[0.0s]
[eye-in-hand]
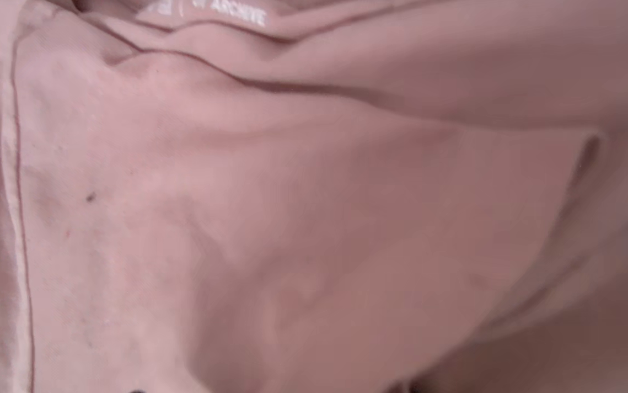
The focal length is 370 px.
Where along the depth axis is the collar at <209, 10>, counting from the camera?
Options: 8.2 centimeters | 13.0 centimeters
13.0 centimeters

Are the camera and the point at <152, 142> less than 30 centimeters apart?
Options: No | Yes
Yes

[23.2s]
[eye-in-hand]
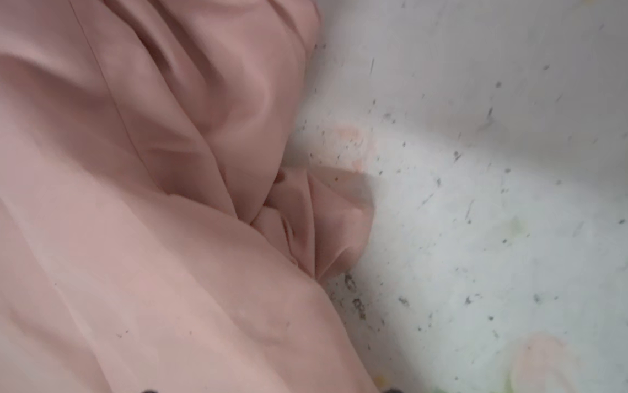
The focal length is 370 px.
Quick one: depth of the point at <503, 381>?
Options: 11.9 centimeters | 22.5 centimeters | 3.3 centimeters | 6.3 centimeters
22.5 centimeters

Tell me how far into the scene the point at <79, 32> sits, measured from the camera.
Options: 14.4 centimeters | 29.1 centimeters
14.4 centimeters

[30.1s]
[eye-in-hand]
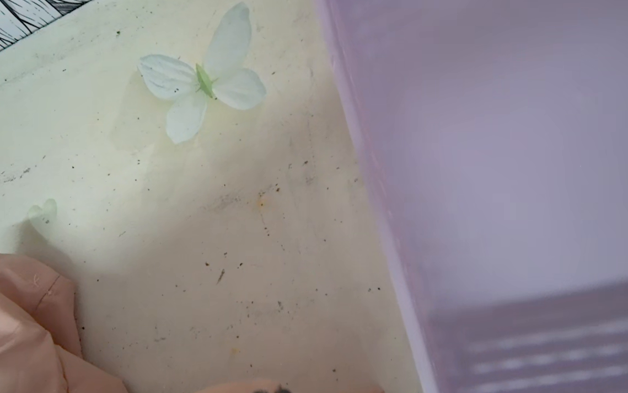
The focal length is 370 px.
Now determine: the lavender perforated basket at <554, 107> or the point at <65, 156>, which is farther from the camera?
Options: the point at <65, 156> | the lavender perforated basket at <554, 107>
the point at <65, 156>

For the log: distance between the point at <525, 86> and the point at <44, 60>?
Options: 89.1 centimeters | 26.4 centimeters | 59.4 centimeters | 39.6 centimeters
39.6 centimeters

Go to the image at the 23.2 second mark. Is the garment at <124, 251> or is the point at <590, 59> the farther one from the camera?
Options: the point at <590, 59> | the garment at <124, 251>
the point at <590, 59>

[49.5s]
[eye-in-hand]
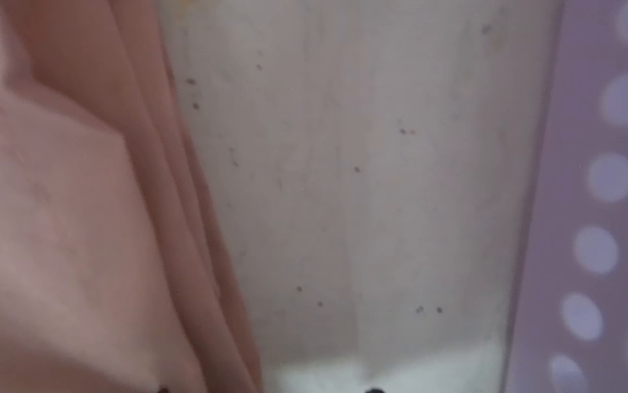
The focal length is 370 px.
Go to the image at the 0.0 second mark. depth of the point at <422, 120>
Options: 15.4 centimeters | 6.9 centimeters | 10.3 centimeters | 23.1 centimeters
10.3 centimeters

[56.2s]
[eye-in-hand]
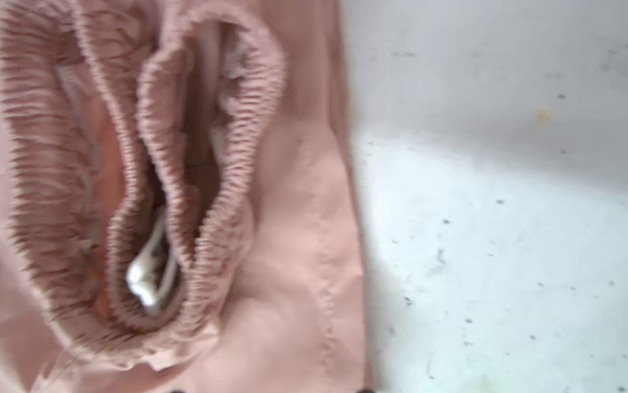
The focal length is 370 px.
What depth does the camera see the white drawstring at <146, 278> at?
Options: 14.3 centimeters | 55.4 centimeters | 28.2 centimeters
14.3 centimeters

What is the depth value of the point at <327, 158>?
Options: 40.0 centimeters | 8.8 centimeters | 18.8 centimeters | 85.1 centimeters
18.8 centimeters

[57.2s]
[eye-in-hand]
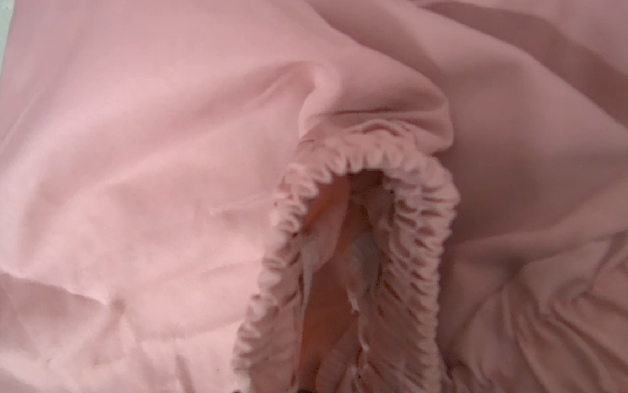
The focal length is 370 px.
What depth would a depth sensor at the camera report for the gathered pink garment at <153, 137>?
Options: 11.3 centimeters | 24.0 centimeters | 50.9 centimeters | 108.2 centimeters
11.3 centimeters

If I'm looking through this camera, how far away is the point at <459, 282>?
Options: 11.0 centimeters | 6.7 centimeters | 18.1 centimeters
11.0 centimeters

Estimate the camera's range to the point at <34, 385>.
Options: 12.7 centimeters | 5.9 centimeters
12.7 centimeters

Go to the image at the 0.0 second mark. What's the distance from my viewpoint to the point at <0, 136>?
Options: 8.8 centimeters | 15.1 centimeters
15.1 centimeters

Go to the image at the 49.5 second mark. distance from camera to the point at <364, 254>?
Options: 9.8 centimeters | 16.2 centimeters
9.8 centimeters

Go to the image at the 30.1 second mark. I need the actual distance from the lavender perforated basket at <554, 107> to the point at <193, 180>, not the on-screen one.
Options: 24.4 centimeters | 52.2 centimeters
24.4 centimeters

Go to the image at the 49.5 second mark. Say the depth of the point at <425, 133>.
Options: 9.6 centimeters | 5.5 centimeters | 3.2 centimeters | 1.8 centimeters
9.6 centimeters

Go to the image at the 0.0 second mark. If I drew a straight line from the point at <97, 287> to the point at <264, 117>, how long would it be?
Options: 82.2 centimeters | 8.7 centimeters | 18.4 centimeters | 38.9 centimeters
8.7 centimeters

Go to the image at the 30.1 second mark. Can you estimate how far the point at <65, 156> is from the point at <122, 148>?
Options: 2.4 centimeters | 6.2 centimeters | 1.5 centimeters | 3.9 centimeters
6.2 centimeters

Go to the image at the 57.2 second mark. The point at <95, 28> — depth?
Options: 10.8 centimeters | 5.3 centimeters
10.8 centimeters

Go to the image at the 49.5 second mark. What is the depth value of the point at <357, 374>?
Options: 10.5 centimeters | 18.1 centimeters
10.5 centimeters

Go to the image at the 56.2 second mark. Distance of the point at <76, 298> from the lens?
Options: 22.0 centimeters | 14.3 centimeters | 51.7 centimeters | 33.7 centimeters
14.3 centimeters

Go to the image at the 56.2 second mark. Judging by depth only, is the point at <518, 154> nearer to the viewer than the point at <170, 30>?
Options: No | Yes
No

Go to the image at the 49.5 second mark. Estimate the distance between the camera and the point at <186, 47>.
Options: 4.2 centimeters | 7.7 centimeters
7.7 centimeters

